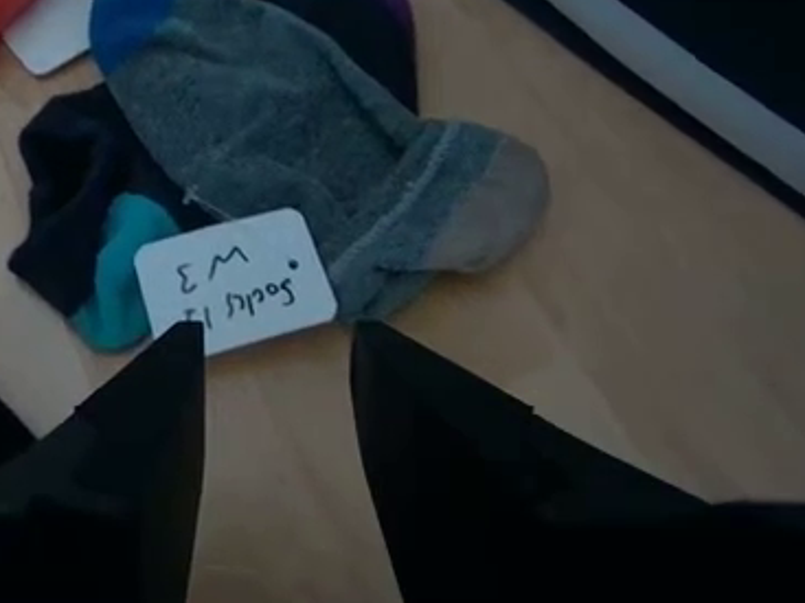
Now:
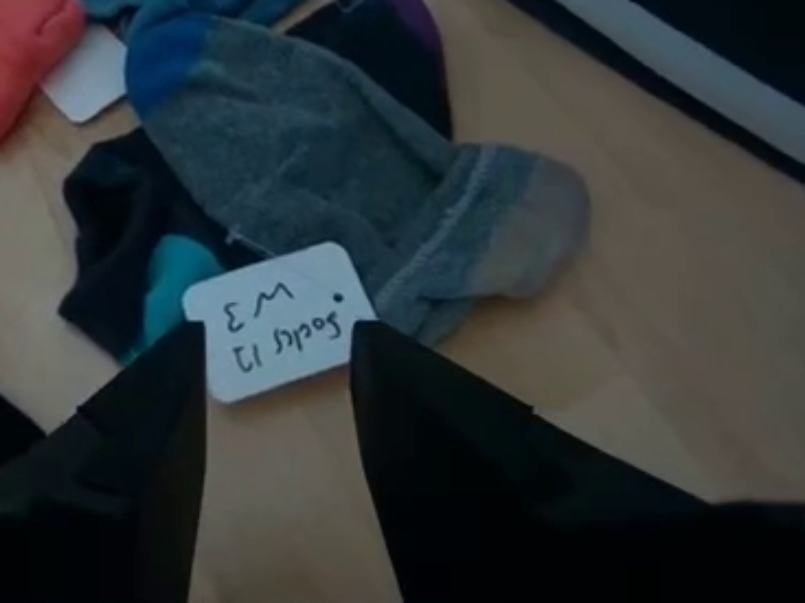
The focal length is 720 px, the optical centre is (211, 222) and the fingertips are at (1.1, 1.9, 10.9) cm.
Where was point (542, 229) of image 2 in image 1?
[501, 207]
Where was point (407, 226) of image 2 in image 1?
[367, 197]
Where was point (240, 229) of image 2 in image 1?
[197, 190]
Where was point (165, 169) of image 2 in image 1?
[125, 127]
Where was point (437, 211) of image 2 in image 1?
[398, 184]
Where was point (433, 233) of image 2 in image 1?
[393, 205]
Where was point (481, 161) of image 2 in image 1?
[445, 137]
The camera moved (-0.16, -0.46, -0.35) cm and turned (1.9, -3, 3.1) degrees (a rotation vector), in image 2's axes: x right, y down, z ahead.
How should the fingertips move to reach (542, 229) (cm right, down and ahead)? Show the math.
In image 1: (501, 207)
Lens distortion: small
Without the rotation = (501, 207) rotated by (-1.9, 3, -3.1) degrees = (545, 214)
Parallax in y = 214 - 229 = -15 px
Pixels from centre = 214 - 222 = -8 px
Depth = (focal length * move down - pixels from centre * move ahead) / parallax = (720 * (-0.46) - (-8) * (-0.35)) / (-15) = (-331.2 - 2.8) / (-15) = -334 / (-15) = 22.3 cm
Right of the camera = (x - centre x) * depth / focal length = (542 - 211) * 22.3 / 720 = 10.3 cm
Down from the camera = (y - centre y) * depth / focal length = (229 - 222) * 22.3 / 720 = 0.2 cm
Offset = (right, down, depth) - fingertips = (10.3, 0.2, 22.3) - (1.1, 1.9, 10.9) = (9.2, -1.7, 11.4) cm
Would the fingertips close on that exact spot? no
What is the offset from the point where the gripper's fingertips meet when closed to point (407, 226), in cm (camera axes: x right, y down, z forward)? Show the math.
In image 1: (367, 197)
Lens distortion: small
Without the rotation = (367, 197) rotated by (-1.9, 3, -3.1) degrees = (406, 211)
Parallax in y = 211 - 226 = -15 px
Pixels from centre = 211 - 222 = -11 px
Depth = (focal length * move down - pixels from centre * move ahead) / parallax = (720 * (-0.46) - (-11) * (-0.35)) / (-15) = (-331.2 - 3.85) / (-15) = -335.05 / (-15) = 22.3 cm
Right of the camera = (x - centre x) * depth / focal length = (407 - 211) * 22.3 / 720 = 6.1 cm
Down from the camera = (y - centre y) * depth / focal length = (226 - 222) * 22.3 / 720 = 0.1 cm
Offset = (right, down, depth) - fingertips = (6.1, 0.1, 22.3) - (1.1, 1.9, 10.9) = (5.0, -1.8, 11.4) cm
Would the fingertips close on that exact spot? no
